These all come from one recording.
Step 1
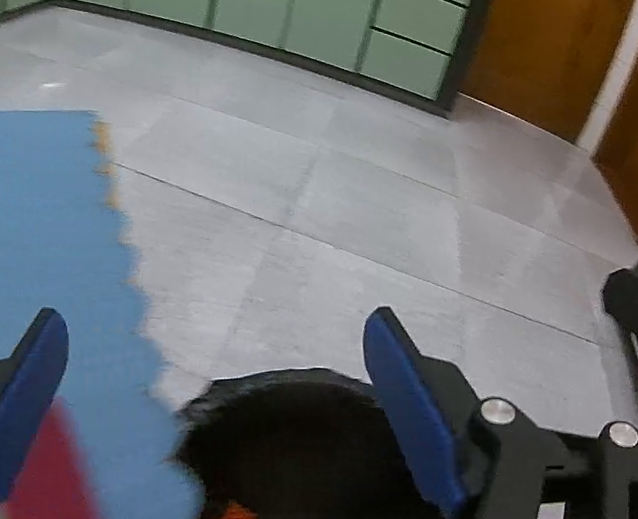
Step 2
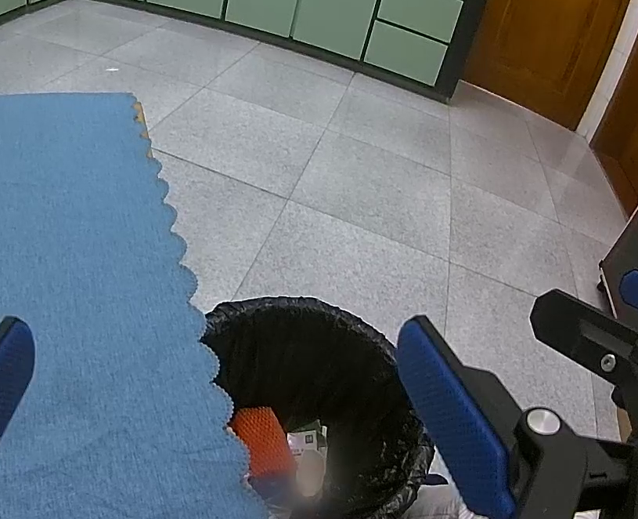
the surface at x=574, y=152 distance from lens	7.7 ft
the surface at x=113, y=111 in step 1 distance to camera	4.5 ft
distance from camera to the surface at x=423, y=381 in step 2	0.4 ft
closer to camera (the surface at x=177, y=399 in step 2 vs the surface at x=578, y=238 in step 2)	the surface at x=177, y=399 in step 2
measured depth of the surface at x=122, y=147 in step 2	1.5 ft
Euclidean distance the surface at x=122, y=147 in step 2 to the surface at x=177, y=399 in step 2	0.9 ft
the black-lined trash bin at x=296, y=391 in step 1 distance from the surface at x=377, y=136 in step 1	4.6 ft
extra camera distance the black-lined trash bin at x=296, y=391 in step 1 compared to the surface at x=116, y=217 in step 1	0.7 ft
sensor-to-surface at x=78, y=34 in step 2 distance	5.9 ft
